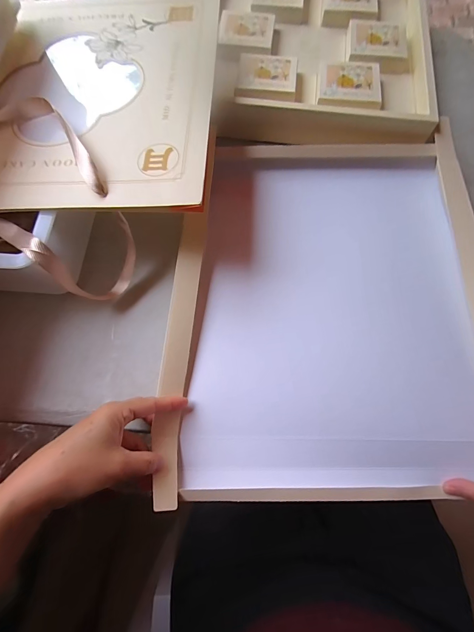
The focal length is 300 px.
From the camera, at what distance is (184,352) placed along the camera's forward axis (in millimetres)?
338

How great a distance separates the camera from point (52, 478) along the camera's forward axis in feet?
0.699

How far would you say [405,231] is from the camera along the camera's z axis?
15.34 inches

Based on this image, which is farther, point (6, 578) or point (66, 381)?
point (66, 381)

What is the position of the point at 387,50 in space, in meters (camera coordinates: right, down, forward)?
(0.227, -0.402, 0.459)

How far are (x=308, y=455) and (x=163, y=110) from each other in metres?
0.437

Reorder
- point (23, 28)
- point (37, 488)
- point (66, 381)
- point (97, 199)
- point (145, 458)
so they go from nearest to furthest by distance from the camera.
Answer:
point (37, 488), point (145, 458), point (97, 199), point (66, 381), point (23, 28)

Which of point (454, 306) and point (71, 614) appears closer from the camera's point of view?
point (454, 306)

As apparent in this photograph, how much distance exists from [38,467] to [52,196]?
25.4 centimetres

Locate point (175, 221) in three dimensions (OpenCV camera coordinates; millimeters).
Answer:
(-78, -120, 384)

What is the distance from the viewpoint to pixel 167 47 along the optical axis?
1.257ft

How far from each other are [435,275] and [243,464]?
1.062 ft

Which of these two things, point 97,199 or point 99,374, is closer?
point 97,199

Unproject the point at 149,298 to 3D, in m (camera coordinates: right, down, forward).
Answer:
(-0.109, -0.022, 0.379)

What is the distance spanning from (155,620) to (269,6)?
100.1 cm

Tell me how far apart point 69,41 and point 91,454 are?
1.662ft

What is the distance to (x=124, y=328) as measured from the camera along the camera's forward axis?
0.369m

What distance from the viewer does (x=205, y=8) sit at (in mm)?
394

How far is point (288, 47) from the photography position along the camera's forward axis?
0.490 m

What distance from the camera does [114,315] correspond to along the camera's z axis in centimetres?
37.3

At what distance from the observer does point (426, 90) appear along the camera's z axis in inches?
16.69

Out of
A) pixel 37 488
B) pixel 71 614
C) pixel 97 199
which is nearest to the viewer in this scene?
pixel 37 488

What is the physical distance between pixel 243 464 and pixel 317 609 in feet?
0.512
